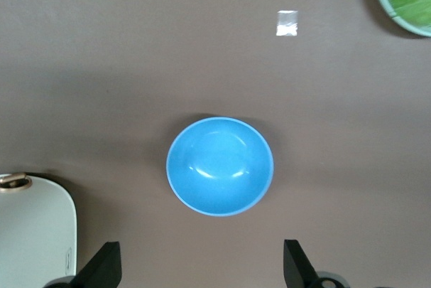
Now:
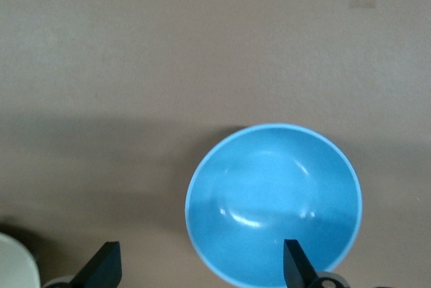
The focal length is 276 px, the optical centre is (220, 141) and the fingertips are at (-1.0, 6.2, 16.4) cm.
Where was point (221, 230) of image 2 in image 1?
[190, 179]
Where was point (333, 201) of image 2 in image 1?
[259, 163]
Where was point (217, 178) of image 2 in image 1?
[188, 147]
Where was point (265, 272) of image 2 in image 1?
[217, 205]
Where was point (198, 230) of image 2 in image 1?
[175, 179]
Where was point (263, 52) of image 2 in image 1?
[219, 65]
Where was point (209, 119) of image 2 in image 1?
[185, 107]
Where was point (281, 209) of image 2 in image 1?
[229, 167]
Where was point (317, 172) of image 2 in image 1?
[251, 145]
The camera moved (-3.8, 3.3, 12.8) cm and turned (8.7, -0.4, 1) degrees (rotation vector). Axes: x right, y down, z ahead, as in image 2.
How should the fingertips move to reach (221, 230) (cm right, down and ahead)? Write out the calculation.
Match in image 1: (190, 179)
Lens distortion: small
Corrected for the turn = (190, 179) rotated by (-8.7, 0.4, -1) degrees = (192, 223)
Disparity in x = 192 − 221 = -29 px
Pixels from centre = 192 − 220 = -28 px
Depth = (focal length × move right − pixels from centre × move ahead) / disparity = (276 × (-3.8) − (-28) × 12.8) / (-29) = (-1048.8 − (-358.4)) / (-29) = -690.4 / (-29) = 23.8 cm
Right of the camera = (x − centre x) × depth / focal length = (221 − 220) × 23.8 / 276 = 0.1 cm
Down from the camera = (y − centre y) × depth / focal length = (230 − 141) × 23.8 / 276 = 7.7 cm
From the fingertips = (right, down, depth) − fingertips = (0.1, 7.7, 23.8) − (-1.0, 6.2, 16.4) = (1.1, 1.5, 7.4) cm
Would the fingertips close on that exact spot? no
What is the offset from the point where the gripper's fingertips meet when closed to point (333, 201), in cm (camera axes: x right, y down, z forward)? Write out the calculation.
Match in image 1: (259, 163)
Lens distortion: small
Corrected for the turn = (259, 163) rotated by (-8.7, 0.4, -1) degrees = (263, 205)
Disparity in x = 263 − 333 = -70 px
Pixels from centre = 263 − 220 = 43 px
Depth = (focal length × move right − pixels from centre × move ahead) / disparity = (276 × (-3.8) − 43 × 12.8) / (-70) = (-1048.8 − 550.4) / (-70) = -1599.2 / (-70) = 22.8 cm
Right of the camera = (x − centre x) × depth / focal length = (333 − 220) × 22.8 / 276 = 9.3 cm
Down from the camera = (y − centre y) × depth / focal length = (201 − 141) × 22.8 / 276 = 5.0 cm
From the fingertips = (right, down, depth) − fingertips = (9.3, 5.0, 22.8) − (-1.0, 6.2, 16.4) = (10.3, -1.2, 6.4) cm
Would the fingertips close on that exact spot? no
